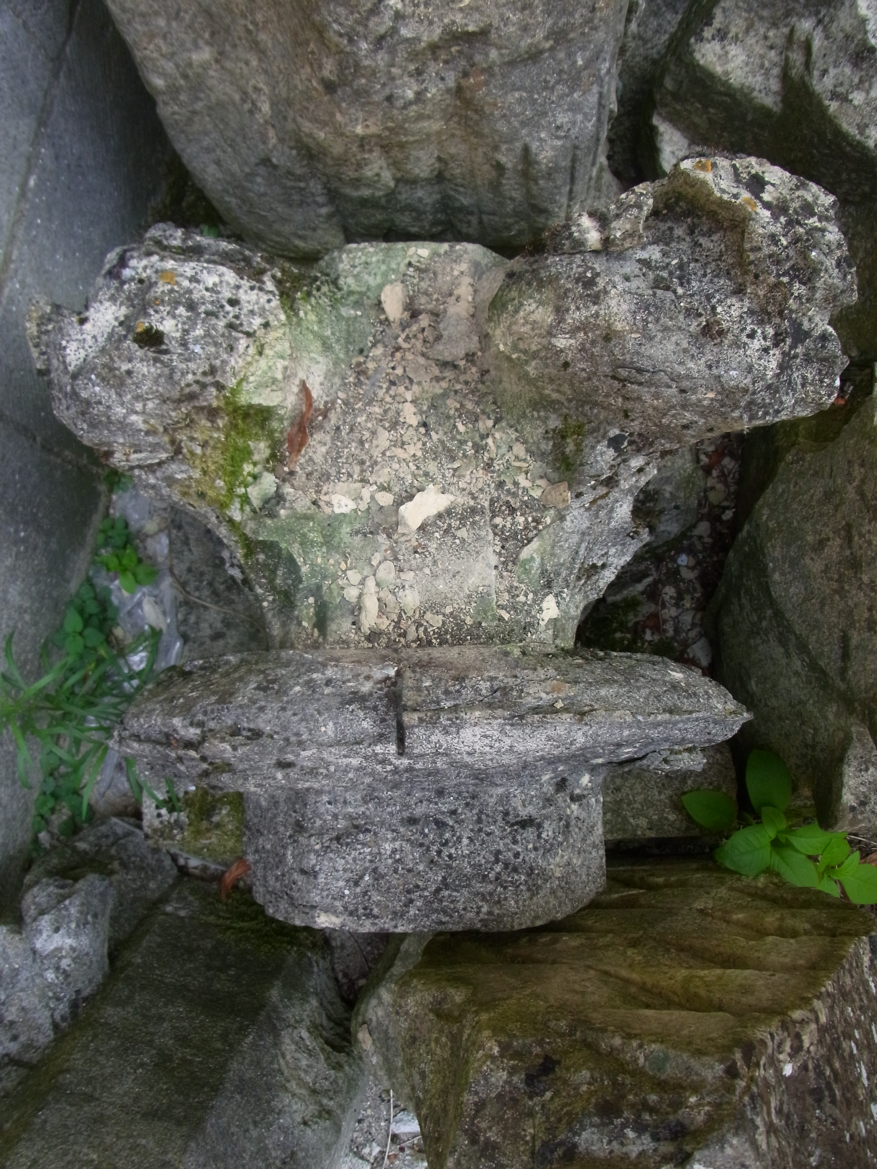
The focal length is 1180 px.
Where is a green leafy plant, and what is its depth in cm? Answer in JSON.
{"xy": [122, 555], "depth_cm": 82.7}
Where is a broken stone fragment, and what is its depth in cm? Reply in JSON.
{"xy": [453, 399], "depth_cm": 60.3}
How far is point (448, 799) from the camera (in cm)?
58.1
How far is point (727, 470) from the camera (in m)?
0.822
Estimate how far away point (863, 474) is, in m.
0.665
